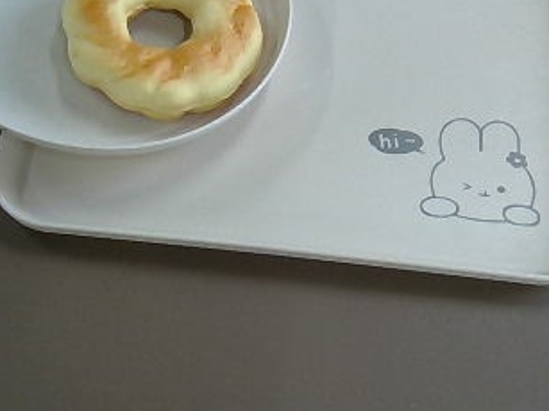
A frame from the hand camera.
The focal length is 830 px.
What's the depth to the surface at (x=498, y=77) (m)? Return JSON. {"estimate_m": 0.465}
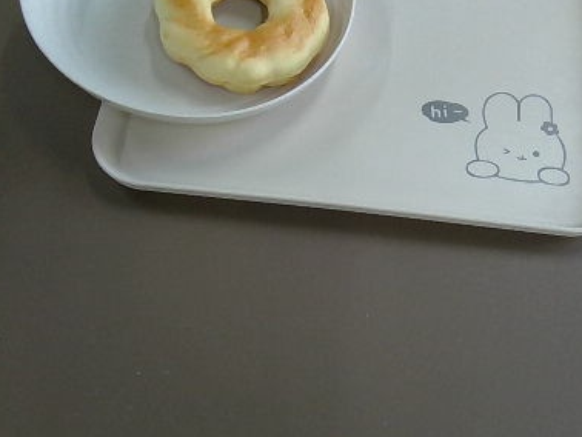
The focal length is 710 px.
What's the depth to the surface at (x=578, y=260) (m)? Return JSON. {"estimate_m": 0.384}
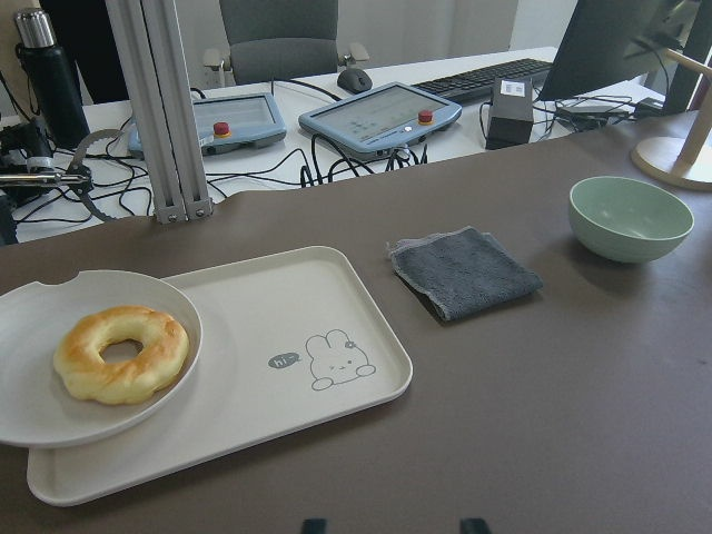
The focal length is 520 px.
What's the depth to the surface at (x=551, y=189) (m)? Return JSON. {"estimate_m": 0.721}
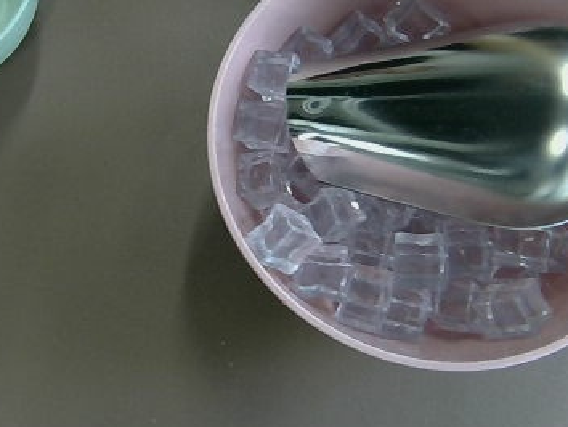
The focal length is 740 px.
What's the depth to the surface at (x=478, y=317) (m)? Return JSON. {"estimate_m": 0.346}
